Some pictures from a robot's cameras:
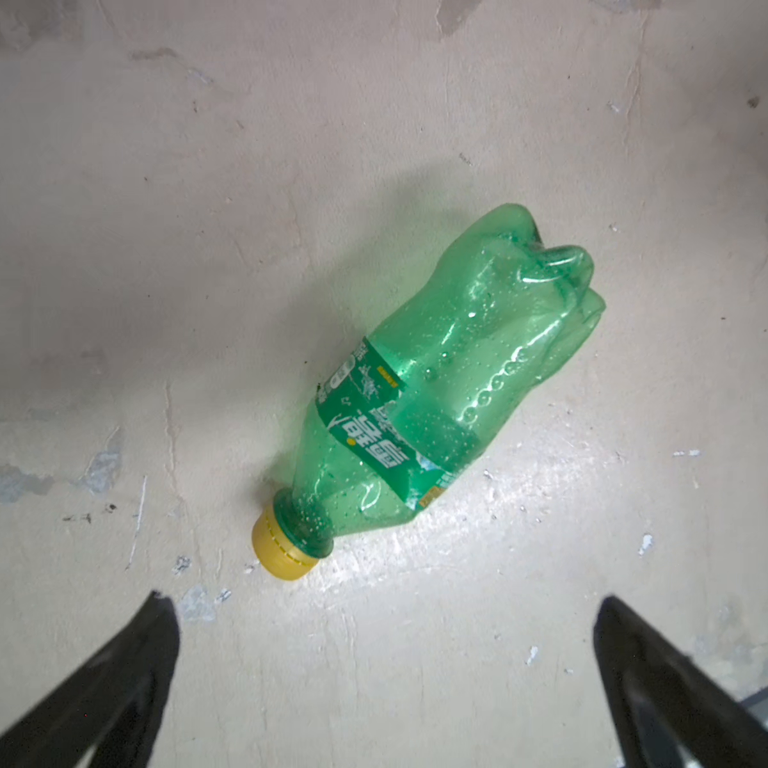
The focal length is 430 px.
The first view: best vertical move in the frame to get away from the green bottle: down
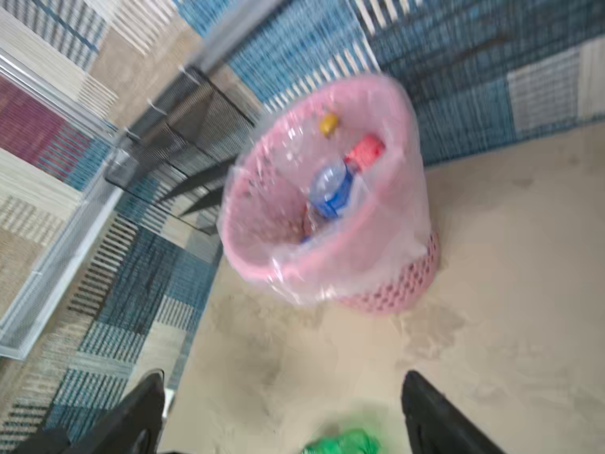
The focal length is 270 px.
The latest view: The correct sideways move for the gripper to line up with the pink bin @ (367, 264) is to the right.
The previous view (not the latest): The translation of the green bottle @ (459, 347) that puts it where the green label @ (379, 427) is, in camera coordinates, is 0.03 m left, 0.03 m down and 0.00 m forward.
